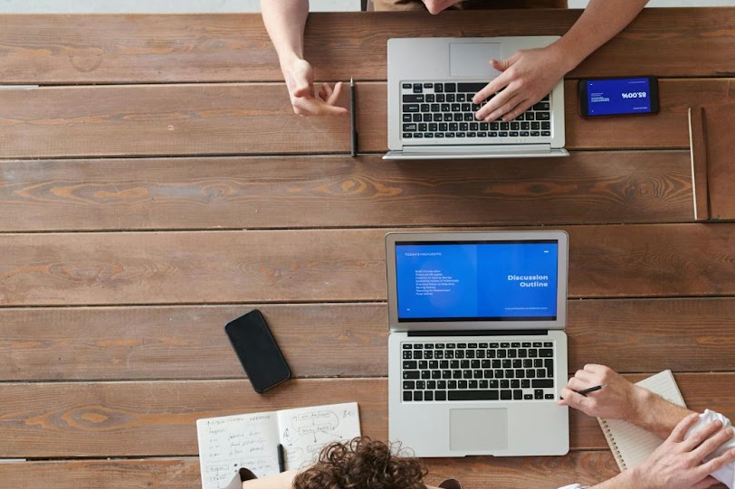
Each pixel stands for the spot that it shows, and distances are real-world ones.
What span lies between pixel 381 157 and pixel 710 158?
2.30 ft

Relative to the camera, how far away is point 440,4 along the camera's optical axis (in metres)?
1.72

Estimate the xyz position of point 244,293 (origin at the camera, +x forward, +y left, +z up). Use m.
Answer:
(1.91, 0.25, -0.10)

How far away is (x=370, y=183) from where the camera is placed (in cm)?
190

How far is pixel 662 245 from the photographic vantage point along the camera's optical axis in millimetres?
1793

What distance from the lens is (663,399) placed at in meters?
1.72

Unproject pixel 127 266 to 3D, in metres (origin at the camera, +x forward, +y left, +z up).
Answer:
(1.95, 0.50, -0.05)

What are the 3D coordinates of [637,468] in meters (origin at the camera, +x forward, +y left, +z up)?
(1.68, -0.54, -0.45)

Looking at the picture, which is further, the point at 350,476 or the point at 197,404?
the point at 197,404

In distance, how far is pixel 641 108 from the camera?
182cm

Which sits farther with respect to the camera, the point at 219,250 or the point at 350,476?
the point at 219,250

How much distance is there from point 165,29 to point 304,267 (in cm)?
60

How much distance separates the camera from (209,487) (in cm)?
184

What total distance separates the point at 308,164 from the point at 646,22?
79cm

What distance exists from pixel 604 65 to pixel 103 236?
113 cm

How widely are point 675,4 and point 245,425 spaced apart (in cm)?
189

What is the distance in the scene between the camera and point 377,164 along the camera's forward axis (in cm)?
191

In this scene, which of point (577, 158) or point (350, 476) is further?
point (577, 158)

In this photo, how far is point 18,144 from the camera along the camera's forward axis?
201 centimetres

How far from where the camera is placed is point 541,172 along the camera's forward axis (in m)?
1.85

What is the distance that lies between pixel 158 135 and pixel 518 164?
30.3 inches
